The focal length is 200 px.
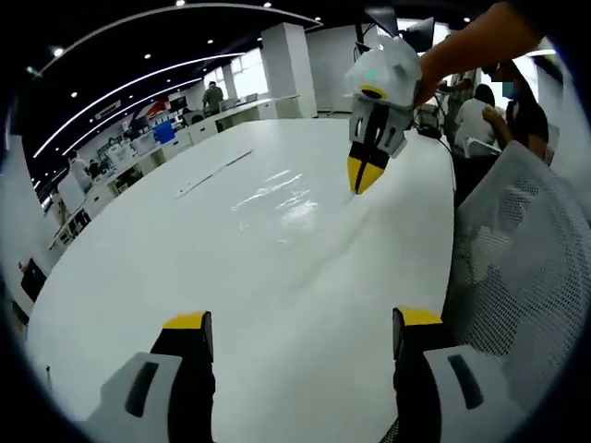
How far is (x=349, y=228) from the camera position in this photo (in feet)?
0.899

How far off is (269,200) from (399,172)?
281mm

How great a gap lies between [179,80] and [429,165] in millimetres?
8205

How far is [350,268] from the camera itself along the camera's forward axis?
0.223 metres

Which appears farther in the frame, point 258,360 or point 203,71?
point 203,71

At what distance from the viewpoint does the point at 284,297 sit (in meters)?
0.207

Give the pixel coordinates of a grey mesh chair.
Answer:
[517,249]

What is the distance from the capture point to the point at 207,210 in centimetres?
37.3

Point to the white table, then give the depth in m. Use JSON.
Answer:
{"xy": [185, 258], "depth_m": 0.275}

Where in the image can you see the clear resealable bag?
(277, 198)

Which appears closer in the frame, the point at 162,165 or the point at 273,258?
the point at 273,258

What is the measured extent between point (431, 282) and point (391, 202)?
15.9cm

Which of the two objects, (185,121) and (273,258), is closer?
(273,258)

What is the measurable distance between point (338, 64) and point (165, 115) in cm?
576.3

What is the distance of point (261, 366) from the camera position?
14.8cm

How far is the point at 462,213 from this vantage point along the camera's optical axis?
25.4 cm

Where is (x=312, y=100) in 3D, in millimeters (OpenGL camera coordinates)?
(277, 2853, -3931)

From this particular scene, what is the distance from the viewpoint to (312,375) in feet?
0.450

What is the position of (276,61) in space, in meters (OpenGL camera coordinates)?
(-0.596, 3.965, -3.583)

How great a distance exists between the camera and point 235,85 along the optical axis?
17.261 feet
